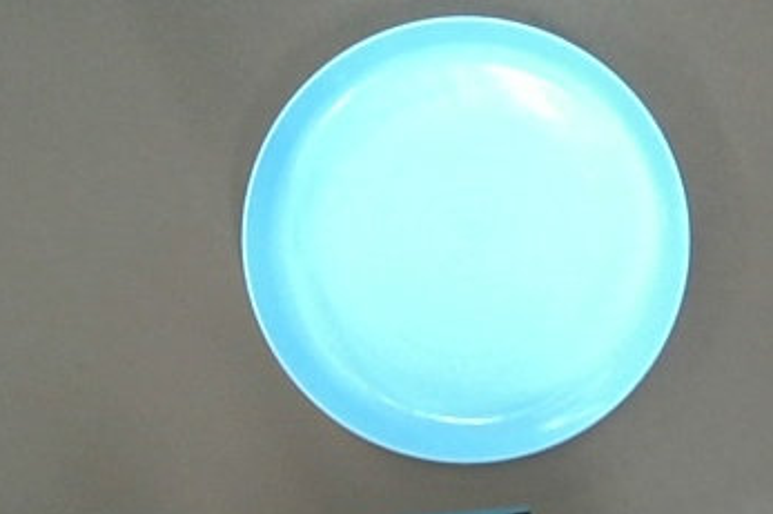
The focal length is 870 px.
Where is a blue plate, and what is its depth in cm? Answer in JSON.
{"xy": [464, 236], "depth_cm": 37.6}
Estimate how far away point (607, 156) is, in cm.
36.9
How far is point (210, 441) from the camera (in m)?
0.390
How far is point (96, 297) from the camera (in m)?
0.381
